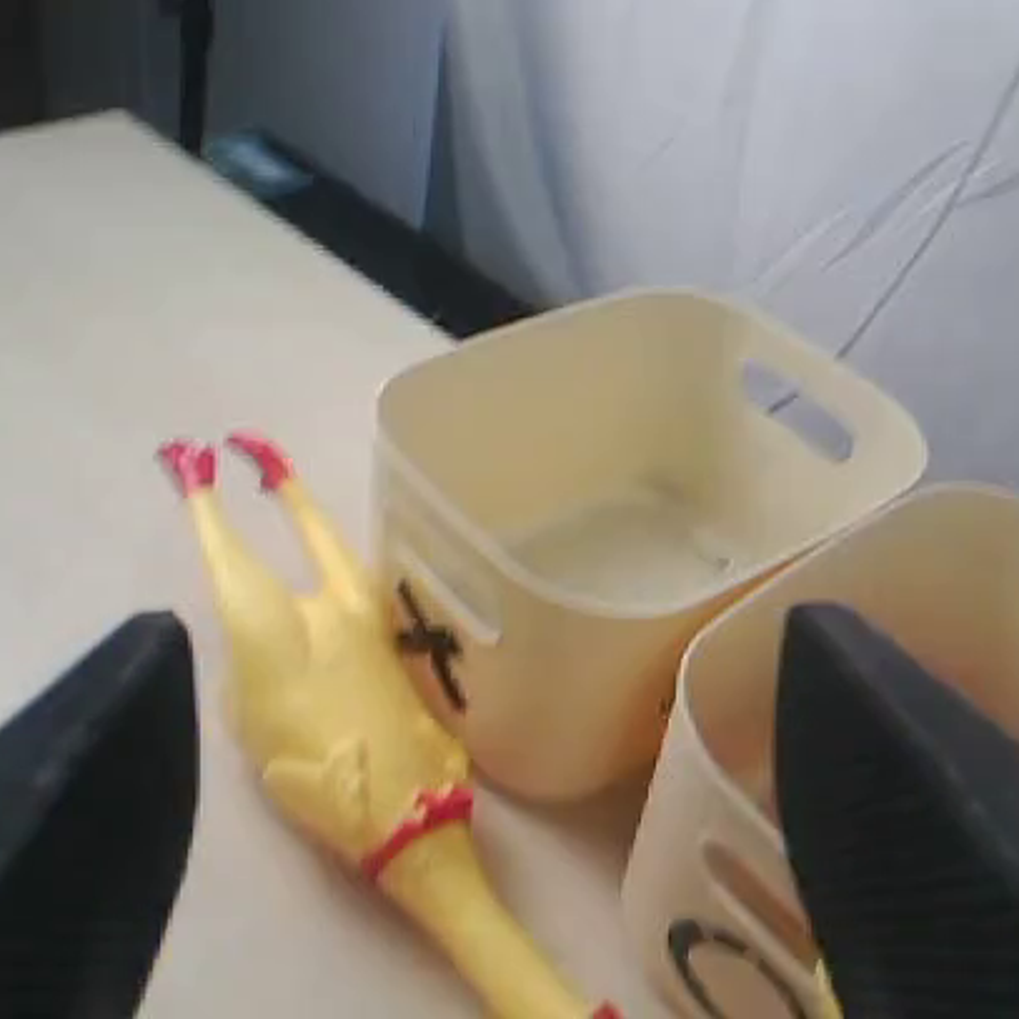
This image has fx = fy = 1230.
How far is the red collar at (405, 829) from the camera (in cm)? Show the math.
Actual span ≈ 4.9 cm
Opposite edges: (360, 860), (469, 788)
Span in the image = √((469 − 360)² + (860 − 788)²) = 131 px
Depth = focal length × actual span / span in the image = 1230 × 4.9 / 131 = 46.0 cm
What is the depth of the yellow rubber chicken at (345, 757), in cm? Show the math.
Actual span ≈ 7.0 cm
Opposite edges: (273, 798), (428, 711)
Span in the image = √((428 − 273)² + (798 − 711)²) = 178 px
Depth = focal length × actual span / span in the image = 1230 × 7.0 / 178 = 48.4 cm
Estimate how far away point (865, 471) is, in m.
0.619
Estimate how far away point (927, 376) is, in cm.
77.2
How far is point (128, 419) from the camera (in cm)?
72.2
